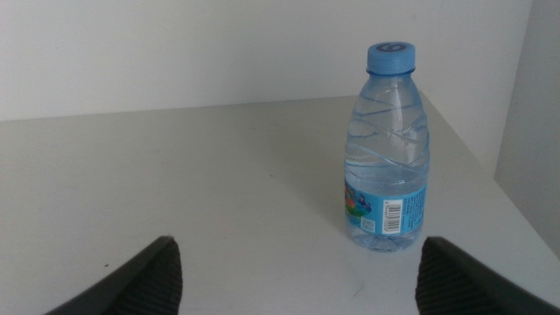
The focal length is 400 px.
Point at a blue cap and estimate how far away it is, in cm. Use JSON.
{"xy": [391, 55], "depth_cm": 26.2}
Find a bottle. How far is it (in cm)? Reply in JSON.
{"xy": [388, 141], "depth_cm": 29.2}
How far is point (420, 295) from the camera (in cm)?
11.7
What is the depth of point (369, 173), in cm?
30.6
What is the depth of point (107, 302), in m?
0.079
